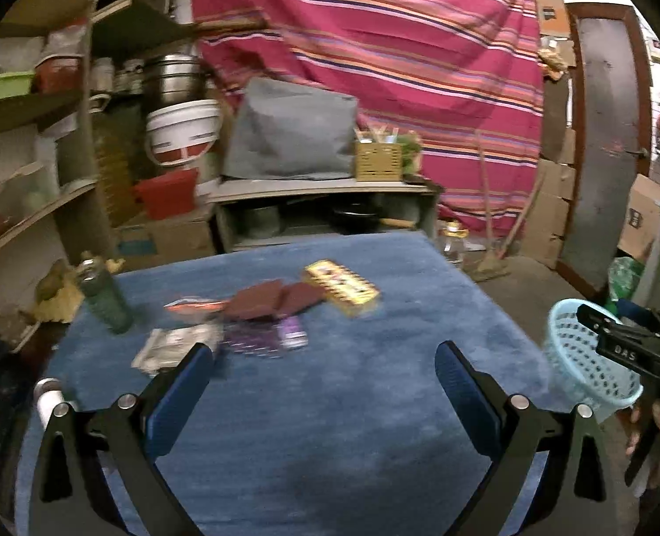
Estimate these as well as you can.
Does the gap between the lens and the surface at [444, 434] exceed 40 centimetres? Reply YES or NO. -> NO.
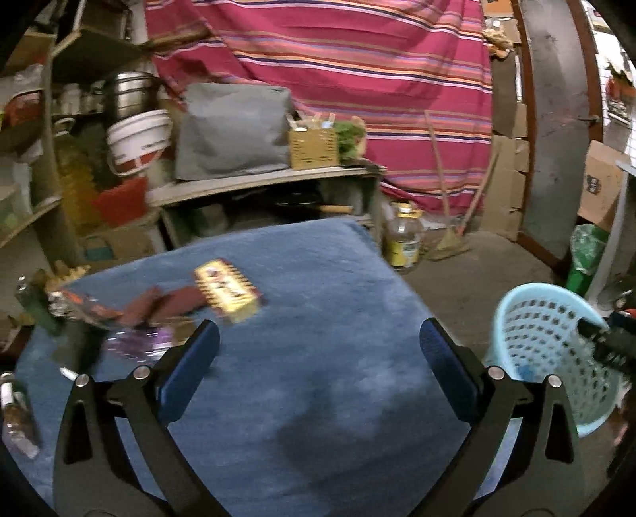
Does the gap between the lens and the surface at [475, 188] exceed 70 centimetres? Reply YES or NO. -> YES.
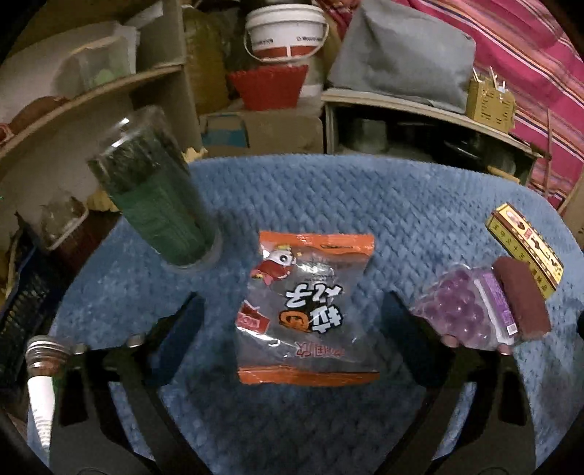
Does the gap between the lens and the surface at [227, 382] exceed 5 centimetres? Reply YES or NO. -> YES.
